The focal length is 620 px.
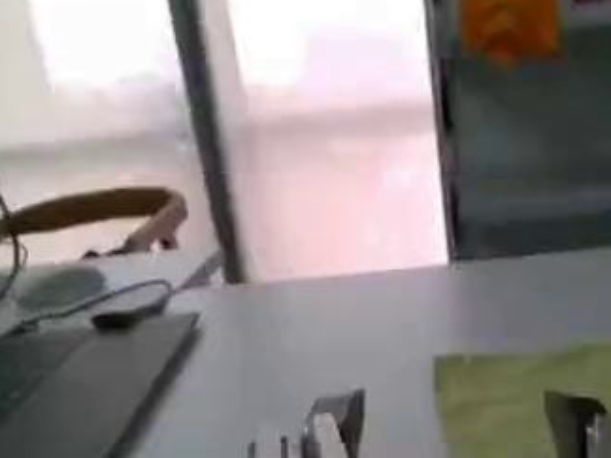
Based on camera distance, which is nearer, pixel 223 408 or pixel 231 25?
pixel 223 408

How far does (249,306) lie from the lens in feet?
2.281

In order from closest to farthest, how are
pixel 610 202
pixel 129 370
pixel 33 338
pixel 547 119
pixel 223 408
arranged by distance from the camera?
pixel 223 408 < pixel 129 370 < pixel 33 338 < pixel 610 202 < pixel 547 119

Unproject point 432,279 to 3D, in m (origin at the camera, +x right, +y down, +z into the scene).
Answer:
(0.142, 0.057, 0.677)

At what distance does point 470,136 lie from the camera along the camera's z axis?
1550 mm

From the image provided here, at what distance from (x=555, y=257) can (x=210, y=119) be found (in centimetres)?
140.3

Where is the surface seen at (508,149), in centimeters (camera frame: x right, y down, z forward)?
(51.9, -20.3, 153.9)

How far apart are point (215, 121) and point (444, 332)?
1.492m

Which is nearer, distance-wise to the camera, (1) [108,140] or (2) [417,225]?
(2) [417,225]

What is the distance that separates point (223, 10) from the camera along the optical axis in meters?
1.838

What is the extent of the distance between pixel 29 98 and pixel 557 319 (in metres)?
1.895

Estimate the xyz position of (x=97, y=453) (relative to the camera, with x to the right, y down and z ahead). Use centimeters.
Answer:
(-13.2, 14.6, 42.6)

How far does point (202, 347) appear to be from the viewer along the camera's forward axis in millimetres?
606

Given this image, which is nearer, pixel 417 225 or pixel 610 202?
pixel 610 202

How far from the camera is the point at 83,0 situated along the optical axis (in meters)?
1.935

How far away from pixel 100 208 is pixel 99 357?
4.738 ft

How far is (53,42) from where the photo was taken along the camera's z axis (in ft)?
6.515

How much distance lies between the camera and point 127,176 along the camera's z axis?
204.6 cm

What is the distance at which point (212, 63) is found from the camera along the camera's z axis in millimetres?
1887

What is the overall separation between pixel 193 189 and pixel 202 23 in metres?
0.486

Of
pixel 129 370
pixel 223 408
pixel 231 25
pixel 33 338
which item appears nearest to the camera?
pixel 223 408

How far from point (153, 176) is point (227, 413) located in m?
1.632

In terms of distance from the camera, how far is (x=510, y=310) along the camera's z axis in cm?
55.9
